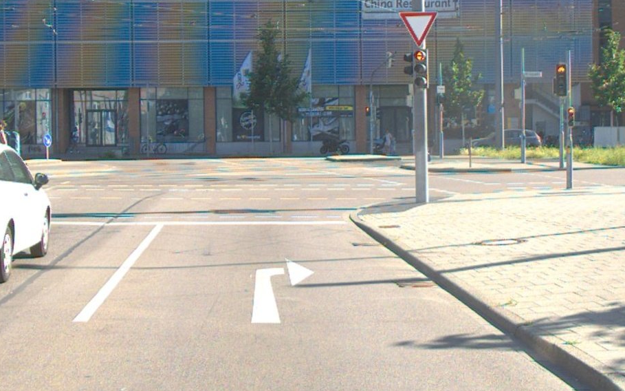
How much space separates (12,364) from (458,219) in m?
11.9

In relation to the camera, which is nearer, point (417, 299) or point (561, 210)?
point (417, 299)

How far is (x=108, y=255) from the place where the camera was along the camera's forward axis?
14.7 meters

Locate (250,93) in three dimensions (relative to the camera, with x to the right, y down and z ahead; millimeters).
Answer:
(-4279, -6686, 76307)

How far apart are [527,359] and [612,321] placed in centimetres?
125

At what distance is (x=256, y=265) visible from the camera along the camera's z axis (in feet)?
45.1

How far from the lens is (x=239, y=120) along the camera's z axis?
78880 millimetres

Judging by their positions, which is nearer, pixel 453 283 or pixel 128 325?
pixel 128 325

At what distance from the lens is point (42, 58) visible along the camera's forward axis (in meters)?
77.7

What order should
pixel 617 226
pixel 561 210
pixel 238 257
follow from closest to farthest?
pixel 238 257 → pixel 617 226 → pixel 561 210

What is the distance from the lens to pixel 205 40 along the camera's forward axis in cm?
7795

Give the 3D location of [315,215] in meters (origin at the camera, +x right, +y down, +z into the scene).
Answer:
(0.07, 0.37, 21.98)

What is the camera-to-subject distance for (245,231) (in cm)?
1824

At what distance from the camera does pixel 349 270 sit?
13.2 metres

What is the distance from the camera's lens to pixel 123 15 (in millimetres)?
77577

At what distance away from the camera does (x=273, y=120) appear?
78.9 metres

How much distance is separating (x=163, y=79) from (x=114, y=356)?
7103cm

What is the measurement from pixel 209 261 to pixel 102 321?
441cm

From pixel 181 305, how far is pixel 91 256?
14.6ft

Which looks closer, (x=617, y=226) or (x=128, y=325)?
(x=128, y=325)

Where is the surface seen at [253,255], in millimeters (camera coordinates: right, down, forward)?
(-783, 749, 14844)

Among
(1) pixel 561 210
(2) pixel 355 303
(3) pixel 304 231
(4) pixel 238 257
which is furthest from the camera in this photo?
(1) pixel 561 210

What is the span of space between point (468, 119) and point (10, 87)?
106 feet
